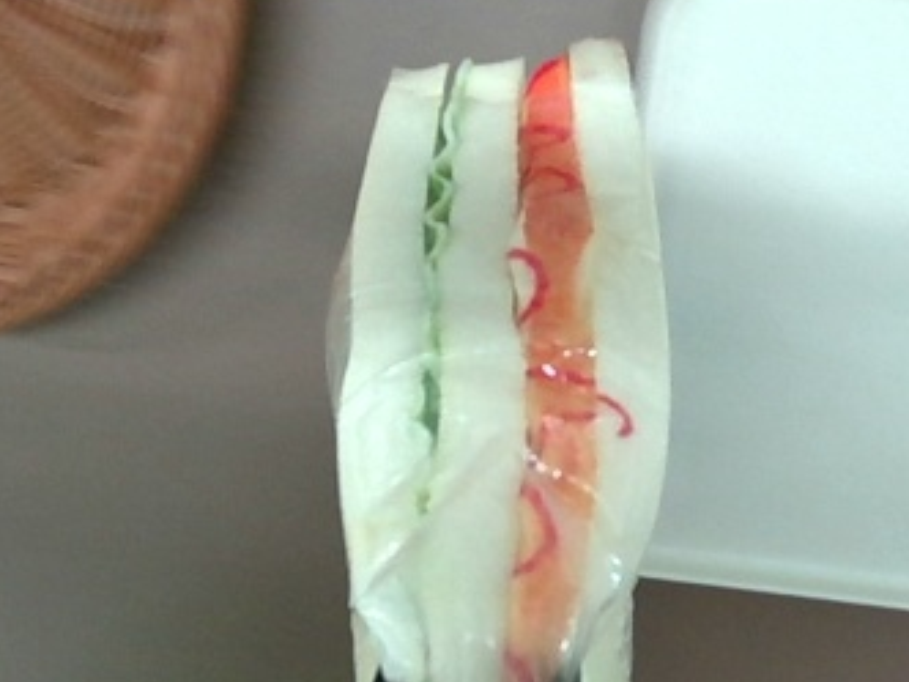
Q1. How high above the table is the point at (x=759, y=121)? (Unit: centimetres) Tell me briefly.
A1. Measured up from the table, the point at (x=759, y=121) is at 0.0 centimetres.

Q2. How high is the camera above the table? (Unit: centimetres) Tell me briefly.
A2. The lens's height over the table is 42.0 centimetres.

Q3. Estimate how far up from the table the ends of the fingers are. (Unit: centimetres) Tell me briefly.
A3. The tool tip's height over the table is 28.3 centimetres.

